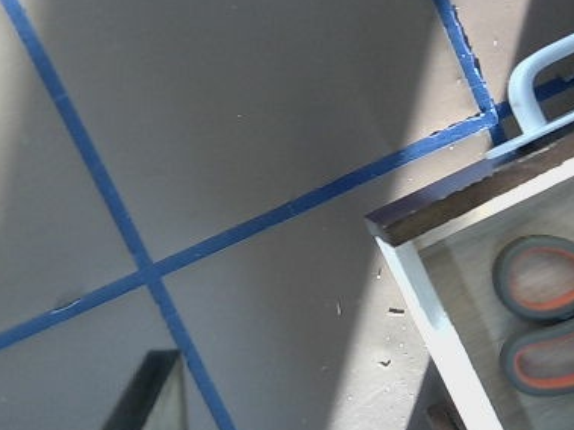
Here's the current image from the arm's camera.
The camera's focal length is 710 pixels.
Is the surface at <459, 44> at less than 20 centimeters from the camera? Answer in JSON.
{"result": false}
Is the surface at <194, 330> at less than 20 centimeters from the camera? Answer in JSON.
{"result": false}
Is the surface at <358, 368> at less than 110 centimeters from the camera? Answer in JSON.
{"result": true}
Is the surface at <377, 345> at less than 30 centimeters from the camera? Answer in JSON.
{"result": false}
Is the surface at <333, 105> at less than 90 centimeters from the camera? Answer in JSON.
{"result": true}
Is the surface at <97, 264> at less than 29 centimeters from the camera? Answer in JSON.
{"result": false}
